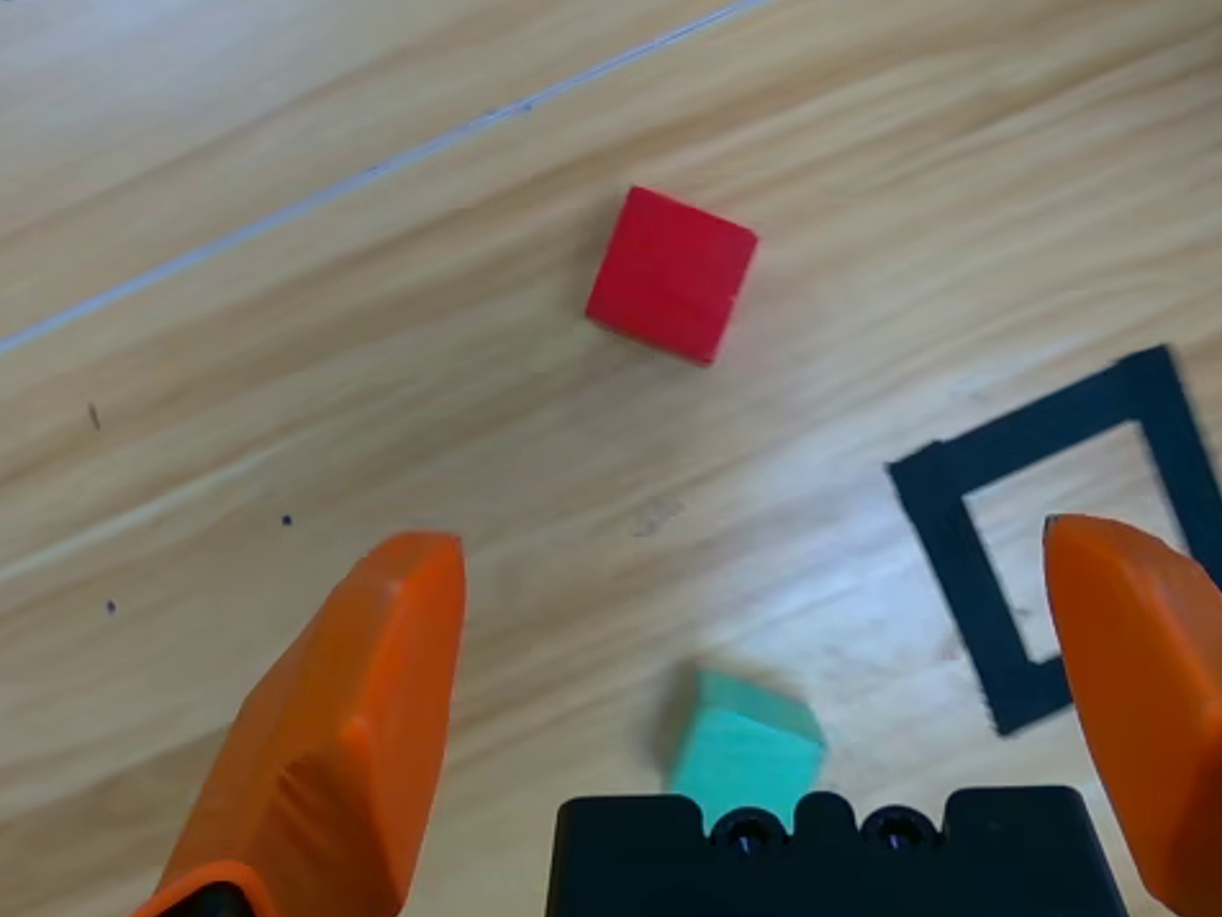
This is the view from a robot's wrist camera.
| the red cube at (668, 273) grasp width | 4.1 cm |
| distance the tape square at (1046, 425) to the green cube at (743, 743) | 14.5 cm |
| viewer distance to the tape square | 33.5 cm |
